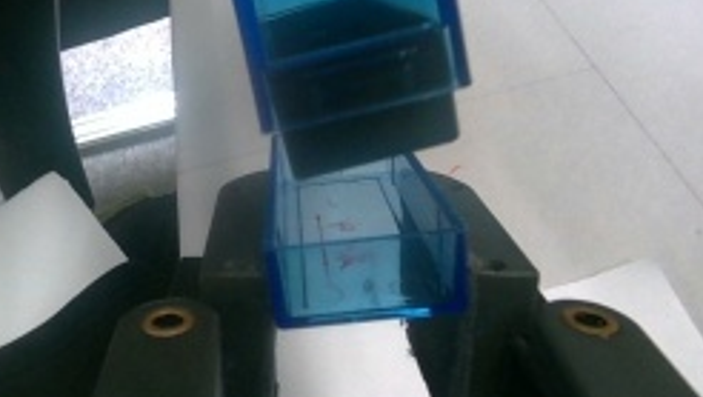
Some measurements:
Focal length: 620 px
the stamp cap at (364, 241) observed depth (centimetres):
8.1
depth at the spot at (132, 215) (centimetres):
35.4
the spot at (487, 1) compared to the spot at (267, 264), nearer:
spot at (267, 264)
